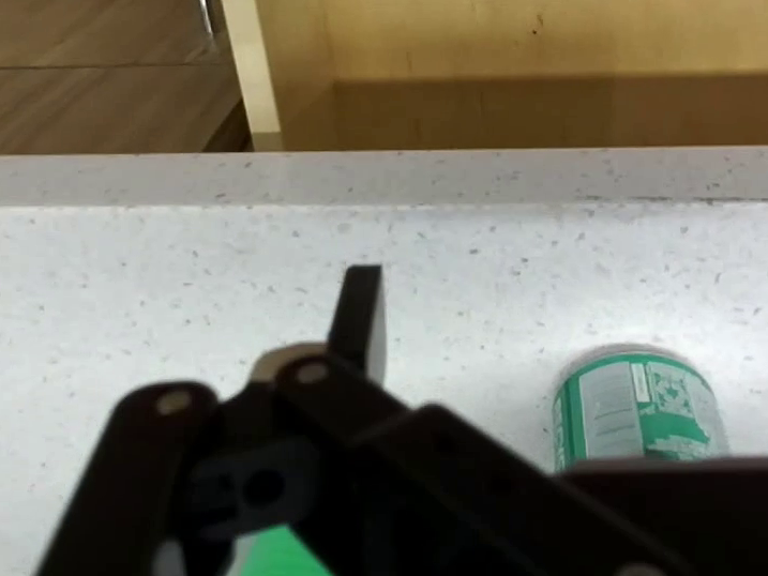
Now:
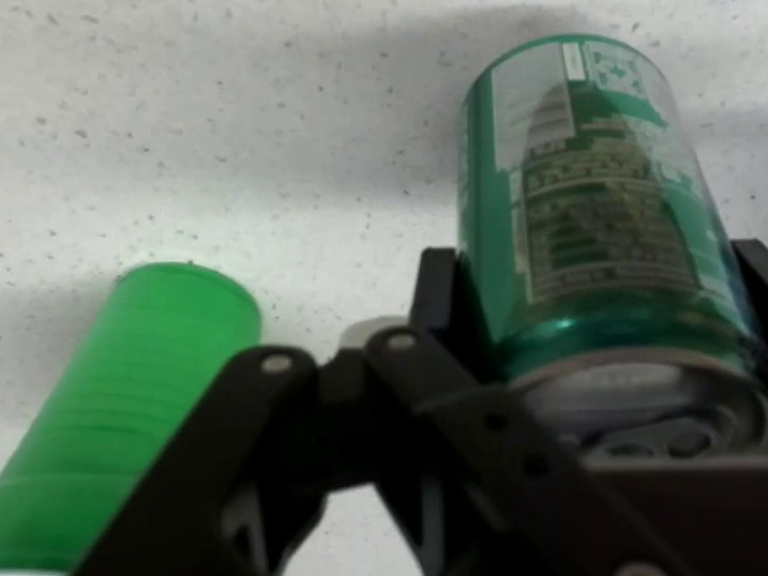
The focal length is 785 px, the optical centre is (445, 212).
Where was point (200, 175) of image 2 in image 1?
hidden
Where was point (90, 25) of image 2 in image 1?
[301, 294]
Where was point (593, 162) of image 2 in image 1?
hidden
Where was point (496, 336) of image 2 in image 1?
moved
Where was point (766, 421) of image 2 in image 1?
moved
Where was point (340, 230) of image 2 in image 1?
hidden
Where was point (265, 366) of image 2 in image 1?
on the gripper
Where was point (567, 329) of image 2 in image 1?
out of view
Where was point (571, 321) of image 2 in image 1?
out of view
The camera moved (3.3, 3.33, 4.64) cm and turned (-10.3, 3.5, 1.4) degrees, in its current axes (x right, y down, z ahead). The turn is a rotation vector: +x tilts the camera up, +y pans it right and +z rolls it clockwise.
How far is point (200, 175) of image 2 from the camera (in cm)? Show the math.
Match in image 1: hidden, so can't triangulate
Estimated depth ≈ 25.2 cm
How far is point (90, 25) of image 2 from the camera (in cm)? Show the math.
Match in image 1: (301, 294)
Lens distortion: small
Without the rotation = (301, 294) rotated by (10.3, -3.5, -1.4) degrees = (252, 157)
Disparity in x = 252 − 90 = 162 px
Pixels from centre = 252 − 445 = -193 px
Depth = (focal length × move right − pixels from centre × move ahead) / disparity = (785 × 3.3 − (-193) × 4.64) / 162 = (2590.5 − (-895.52)) / 162 = 3486.02 / 162 = 21.5 cm
